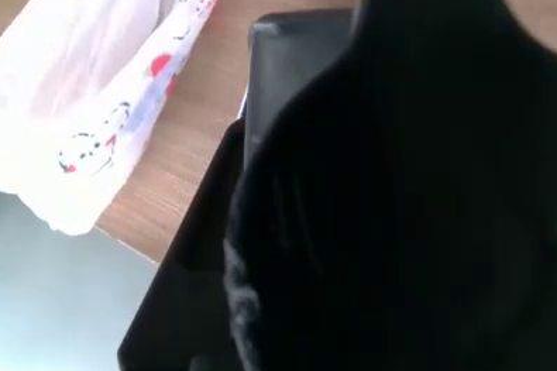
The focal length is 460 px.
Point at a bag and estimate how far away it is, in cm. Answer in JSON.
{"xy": [71, 85], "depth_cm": 48.9}
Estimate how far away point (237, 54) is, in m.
0.471
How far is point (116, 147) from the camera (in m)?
0.443
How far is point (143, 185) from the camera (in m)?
0.464
